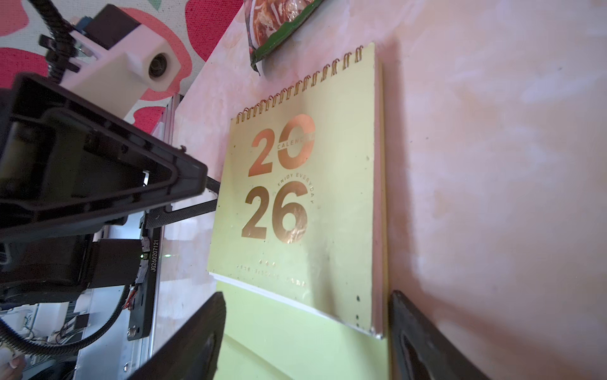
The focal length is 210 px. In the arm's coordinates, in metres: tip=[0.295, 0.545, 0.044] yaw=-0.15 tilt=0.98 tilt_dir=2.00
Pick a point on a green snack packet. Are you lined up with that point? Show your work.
Green snack packet: at (272, 17)
Going straight down, the gripper lands at: (324, 300)
Gap right in the image ≈ -0.045 m
Gap up in the image ≈ 0.208 m
Image right, in the arm's axes = (cos(yaw), sin(yaw)) = (cos(-0.15), sin(-0.15)) = (0.989, -0.149)
Image up, in the arm's axes = (-sin(yaw), cos(yaw)) = (0.149, 0.989)
Move = gap right × image right + gap up × image up = -0.045 × (0.989, -0.149) + 0.208 × (0.149, 0.989) = (-0.014, 0.212) m
New position = tip + move = (0.295, 0.545) + (-0.014, 0.212) = (0.281, 0.757) m
Length of the move = √((-0.014)² + 0.212²) = 0.212 m
Lined up (within 0.02 m)? 0.212 ≥ 0.02, so no
